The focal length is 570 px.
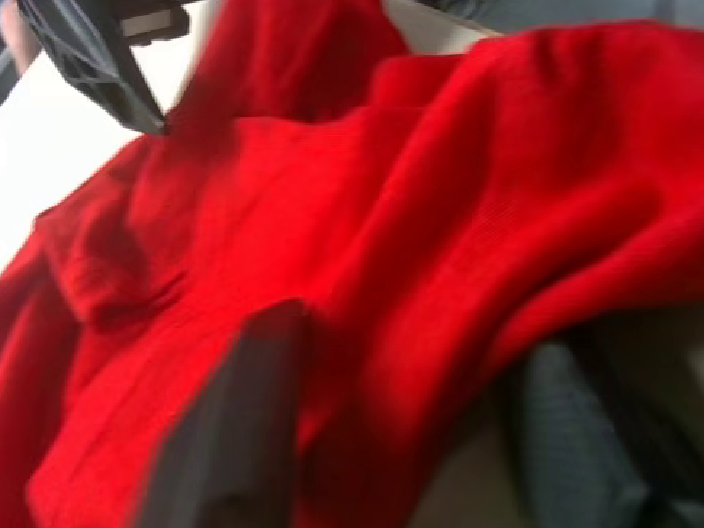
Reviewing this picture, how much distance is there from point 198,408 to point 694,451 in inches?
2.17

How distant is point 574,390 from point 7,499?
5.31 inches

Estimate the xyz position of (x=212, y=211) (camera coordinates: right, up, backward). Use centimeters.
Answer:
(-3.7, 1.4, -15.0)

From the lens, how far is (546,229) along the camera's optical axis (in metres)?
0.08

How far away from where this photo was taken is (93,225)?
164 mm

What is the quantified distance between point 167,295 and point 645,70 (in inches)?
4.63

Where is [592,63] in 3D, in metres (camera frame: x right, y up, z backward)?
(0.035, 0.030, -0.085)

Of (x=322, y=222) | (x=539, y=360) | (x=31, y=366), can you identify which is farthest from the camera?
(x=31, y=366)

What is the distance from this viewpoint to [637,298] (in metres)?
0.07

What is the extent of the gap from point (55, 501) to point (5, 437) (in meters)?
0.03

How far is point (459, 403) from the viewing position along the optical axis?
8.0cm

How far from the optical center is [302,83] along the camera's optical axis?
15.5cm

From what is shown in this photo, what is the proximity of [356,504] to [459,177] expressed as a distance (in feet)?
0.16

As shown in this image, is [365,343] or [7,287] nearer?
[365,343]

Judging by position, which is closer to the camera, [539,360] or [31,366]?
[539,360]

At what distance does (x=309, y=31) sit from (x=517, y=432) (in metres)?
0.12

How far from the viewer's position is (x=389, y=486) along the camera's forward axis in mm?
79

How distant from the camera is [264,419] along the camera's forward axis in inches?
2.60

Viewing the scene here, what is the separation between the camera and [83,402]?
138mm

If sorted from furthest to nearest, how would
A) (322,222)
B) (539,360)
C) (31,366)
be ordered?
(31,366), (322,222), (539,360)

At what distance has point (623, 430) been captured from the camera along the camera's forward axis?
62 mm

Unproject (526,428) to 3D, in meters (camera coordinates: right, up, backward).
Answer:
(0.022, -0.021, -0.074)
